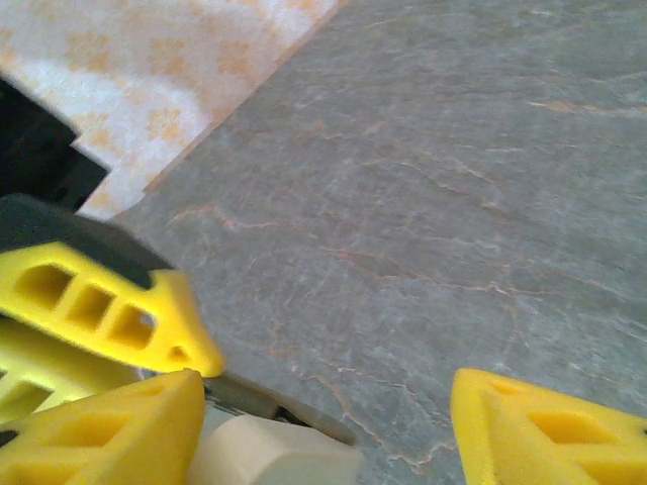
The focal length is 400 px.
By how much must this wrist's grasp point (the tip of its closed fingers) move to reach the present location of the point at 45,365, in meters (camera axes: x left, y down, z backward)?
(0.072, -0.003, -0.007)

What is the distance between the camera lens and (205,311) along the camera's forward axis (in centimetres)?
38.4

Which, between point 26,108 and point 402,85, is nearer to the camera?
point 26,108

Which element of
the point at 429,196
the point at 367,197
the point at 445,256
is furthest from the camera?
the point at 367,197

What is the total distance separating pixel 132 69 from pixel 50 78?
0.312ft

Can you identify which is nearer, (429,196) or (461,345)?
(461,345)

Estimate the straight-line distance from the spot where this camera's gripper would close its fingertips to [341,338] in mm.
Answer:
211

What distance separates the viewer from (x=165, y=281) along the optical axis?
107 mm

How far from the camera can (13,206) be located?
9.0 centimetres

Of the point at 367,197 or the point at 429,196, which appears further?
the point at 367,197

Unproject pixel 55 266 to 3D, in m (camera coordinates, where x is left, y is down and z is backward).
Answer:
(0.069, 0.007, -0.098)

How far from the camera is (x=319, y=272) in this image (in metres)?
0.343

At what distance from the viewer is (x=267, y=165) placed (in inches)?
18.05

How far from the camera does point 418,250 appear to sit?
1.009ft

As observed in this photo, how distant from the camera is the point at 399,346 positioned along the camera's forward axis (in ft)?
0.904

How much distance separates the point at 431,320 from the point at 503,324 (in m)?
0.047

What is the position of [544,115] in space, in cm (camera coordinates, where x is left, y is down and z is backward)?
(-17.4, -9.9, -31.5)

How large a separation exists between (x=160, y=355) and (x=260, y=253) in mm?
283

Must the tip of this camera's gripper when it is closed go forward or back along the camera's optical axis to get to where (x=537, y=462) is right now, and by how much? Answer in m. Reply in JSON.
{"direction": "back", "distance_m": 0.036}

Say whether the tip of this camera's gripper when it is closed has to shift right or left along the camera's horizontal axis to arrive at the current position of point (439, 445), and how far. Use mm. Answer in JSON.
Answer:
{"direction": "right", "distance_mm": 66}

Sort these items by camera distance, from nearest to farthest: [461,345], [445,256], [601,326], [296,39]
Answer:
[601,326] → [461,345] → [445,256] → [296,39]

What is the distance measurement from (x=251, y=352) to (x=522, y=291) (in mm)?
215

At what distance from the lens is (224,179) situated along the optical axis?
0.487m

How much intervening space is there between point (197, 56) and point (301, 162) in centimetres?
26.4

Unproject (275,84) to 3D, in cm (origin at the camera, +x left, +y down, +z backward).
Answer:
(7.3, -21.6, -54.9)

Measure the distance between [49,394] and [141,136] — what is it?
0.531 m

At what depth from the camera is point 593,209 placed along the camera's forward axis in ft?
0.854
